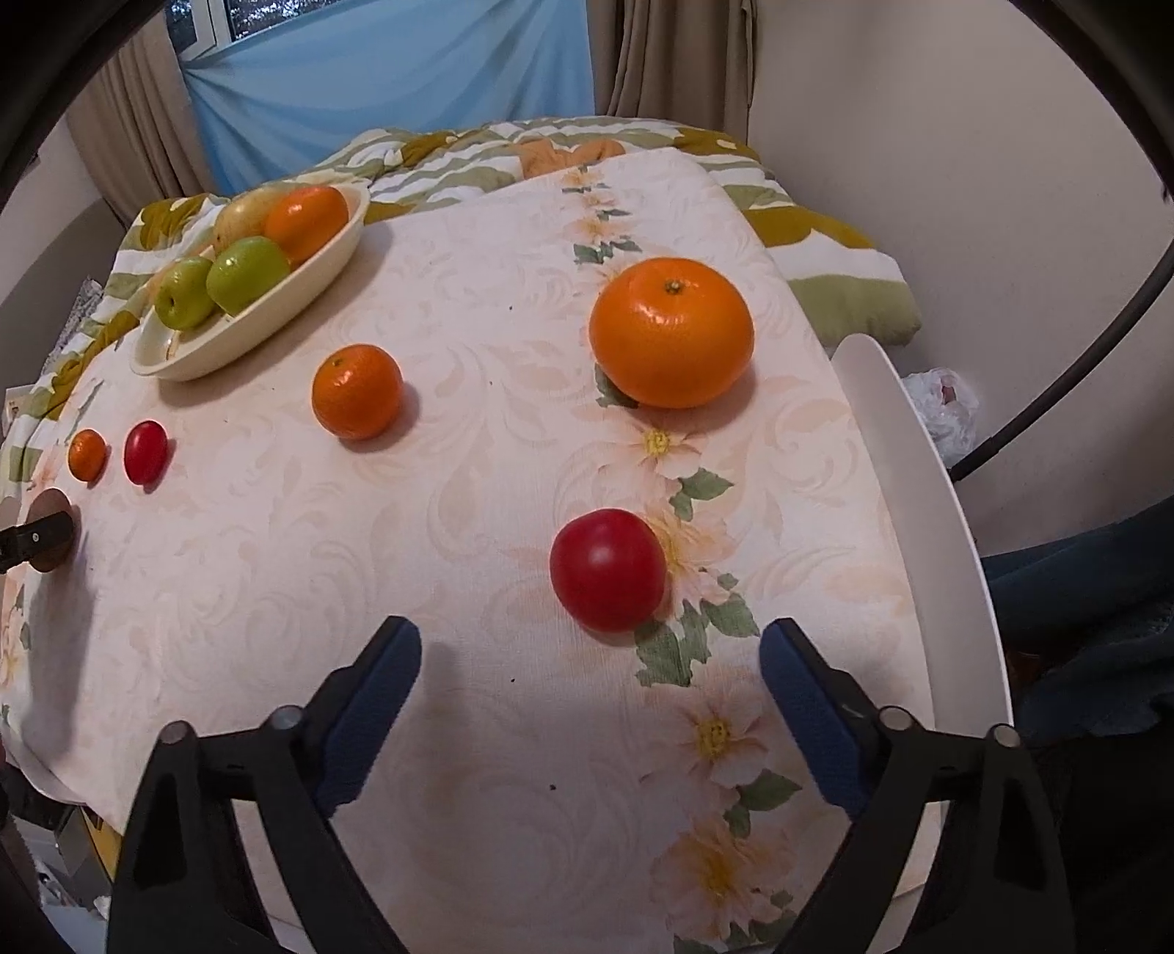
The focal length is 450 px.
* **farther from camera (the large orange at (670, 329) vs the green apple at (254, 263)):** the green apple
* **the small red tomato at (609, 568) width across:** 2.9 cm
